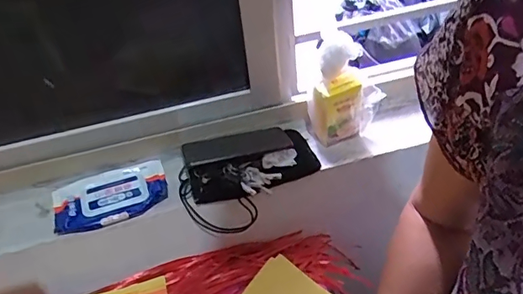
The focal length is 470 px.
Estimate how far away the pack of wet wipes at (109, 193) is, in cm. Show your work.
Edges: (53, 215), (167, 182)
True size ≈ 18.3 cm
Size in pixels = √((167 − 53)² + (215 − 182)²) = 119 px
Distance from the camera = focal length × true size / size in pixels = 470 × 18.3 / 119 = 72.3 cm
